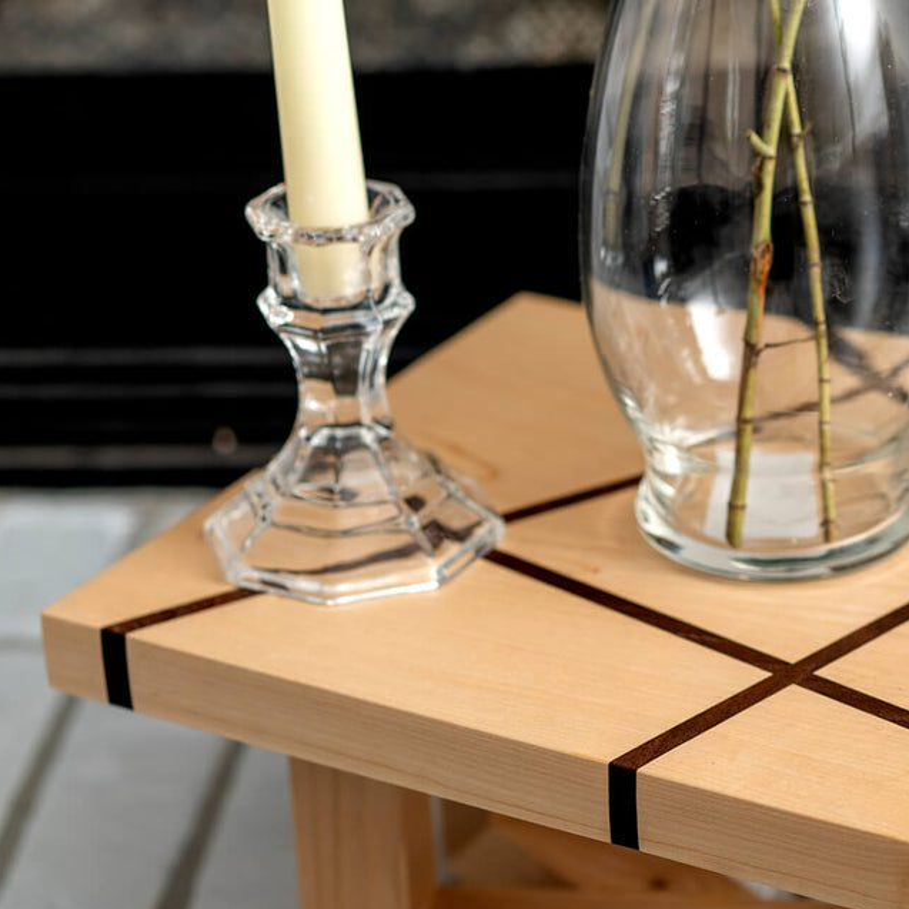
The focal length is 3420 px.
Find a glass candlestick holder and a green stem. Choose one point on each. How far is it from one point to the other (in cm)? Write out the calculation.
Glass candlestick holder: at (343, 430), depth ≈ 94.3 cm
Green stem: at (821, 314), depth ≈ 88.9 cm
Gap across the image ≈ 13.4 cm
Depth gap = 94.3 − 88.9 = 5.4 cm
Straight-line distance = √(gap across the image² + depth gap²) = √(13.4² + 5.4²) = 14.4 cm
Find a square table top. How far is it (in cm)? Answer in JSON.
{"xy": [722, 677], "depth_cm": 89.2}
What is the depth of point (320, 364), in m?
0.927
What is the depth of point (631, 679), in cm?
89.3
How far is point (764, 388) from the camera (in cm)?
90.5
